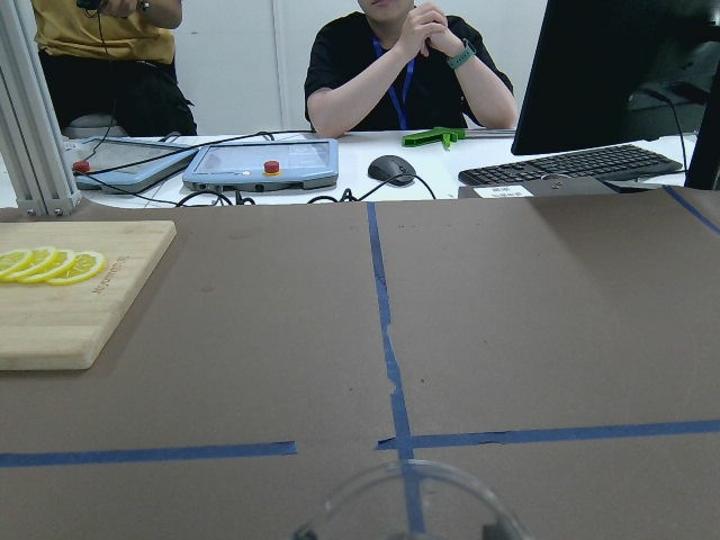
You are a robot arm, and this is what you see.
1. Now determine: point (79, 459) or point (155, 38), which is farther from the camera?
point (155, 38)
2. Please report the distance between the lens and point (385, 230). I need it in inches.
24.3 in
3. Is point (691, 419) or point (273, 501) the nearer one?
point (273, 501)
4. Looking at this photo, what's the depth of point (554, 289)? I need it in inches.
19.8 in
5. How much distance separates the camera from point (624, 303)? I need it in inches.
19.0 in
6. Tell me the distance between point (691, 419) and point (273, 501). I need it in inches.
11.3 in
